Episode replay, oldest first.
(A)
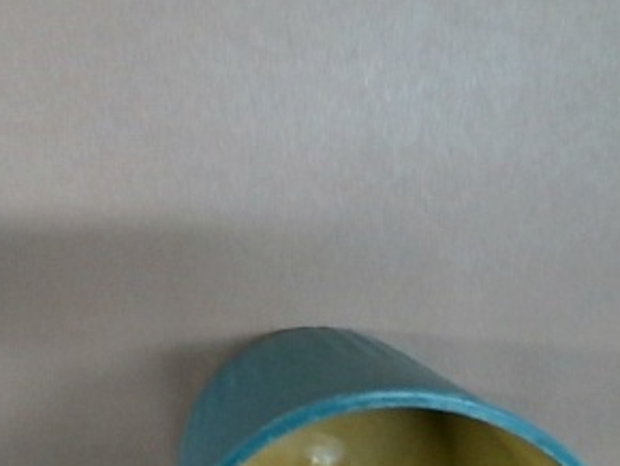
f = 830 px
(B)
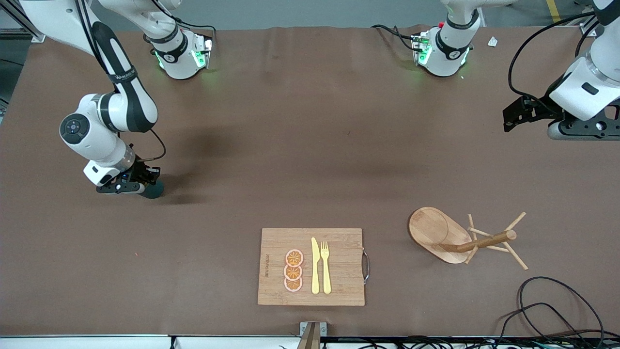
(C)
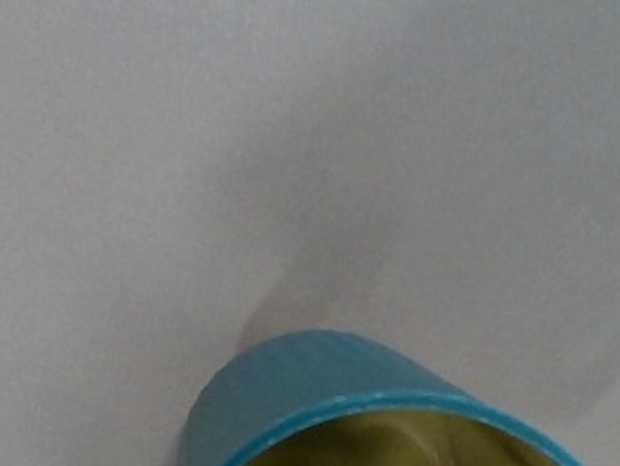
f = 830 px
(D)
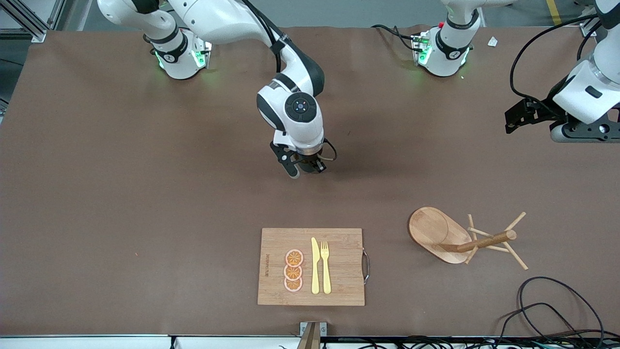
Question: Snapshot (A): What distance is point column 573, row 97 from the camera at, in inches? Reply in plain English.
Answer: 8.8 inches, roughly.

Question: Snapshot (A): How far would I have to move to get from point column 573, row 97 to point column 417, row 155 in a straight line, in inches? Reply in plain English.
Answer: That's roughly 1.7 inches.

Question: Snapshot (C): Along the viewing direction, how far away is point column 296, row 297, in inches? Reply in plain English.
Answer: I'd say 10.0 inches.

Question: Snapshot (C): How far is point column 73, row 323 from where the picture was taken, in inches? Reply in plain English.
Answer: Roughly 9.7 inches.

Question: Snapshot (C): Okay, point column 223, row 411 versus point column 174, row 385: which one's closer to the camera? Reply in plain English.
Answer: It looks like point column 223, row 411 is nearer.

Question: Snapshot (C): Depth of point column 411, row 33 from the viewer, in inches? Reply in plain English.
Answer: 9.7 inches.

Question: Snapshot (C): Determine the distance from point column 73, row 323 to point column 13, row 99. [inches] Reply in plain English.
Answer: I get 2.7 inches.

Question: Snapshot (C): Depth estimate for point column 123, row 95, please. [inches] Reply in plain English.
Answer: 9.4 inches from the camera.

